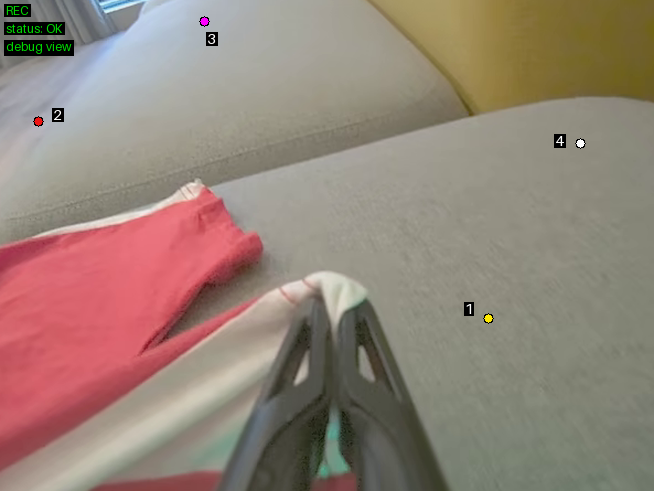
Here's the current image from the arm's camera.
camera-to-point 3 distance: 104.3 cm
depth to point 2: 223.9 cm
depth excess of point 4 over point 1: 11.7 cm
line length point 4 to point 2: 235.8 cm
